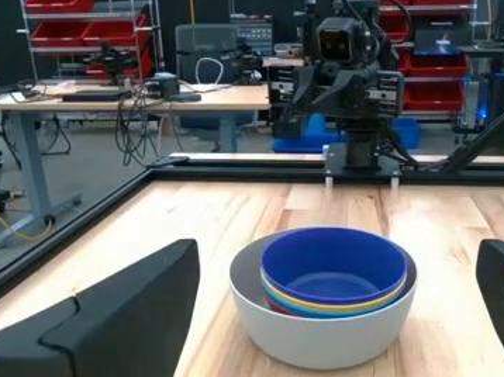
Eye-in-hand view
Up or down, going by the wrist camera, to point the end effector at the dark blue bowl at (x=330, y=265)?
down
I need the approach-axis distance from the fingertips to the grey bowl at (x=317, y=343).
171 mm
How far forward until the jaws are level with the dark blue bowl at (x=330, y=265)?
290 mm
How far above or below the gripper's pointing line is the grey bowl at (x=317, y=343) in the wrist camera image?
163 mm down
